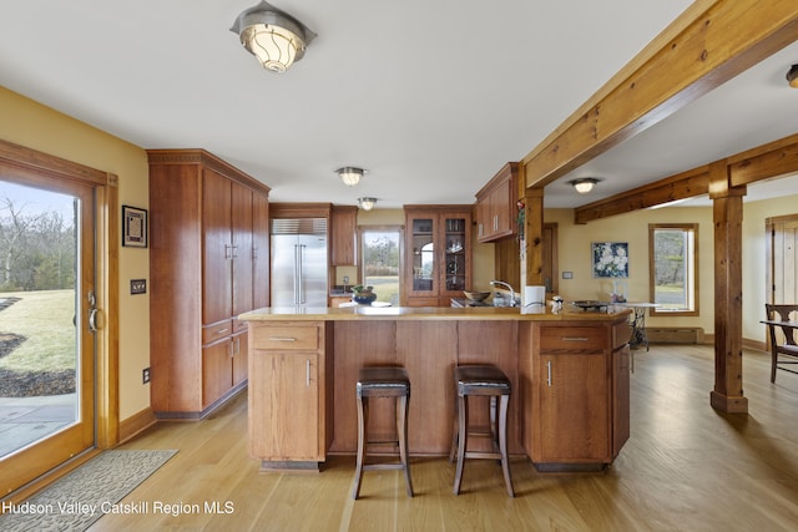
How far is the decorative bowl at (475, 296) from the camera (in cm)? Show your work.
Opposite edges: (463, 293), (490, 294)
True span ≈ 35.8 cm
Apparent span = √((490 − 463)² + (294 − 293)²) = 27 px
Focal length ≈ 360 px
Depth = focal length × true span / apparent span = 360 × 35.8 / 27 = 477.3 cm
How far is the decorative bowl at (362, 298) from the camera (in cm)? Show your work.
Opposite edges: (352, 298), (376, 299)
True span ≈ 21.4 cm
Apparent span = √((376 − 352)² + (299 − 298)²) = 24 px
Depth = focal length × true span / apparent span = 360 × 21.4 / 24 = 321.0 cm
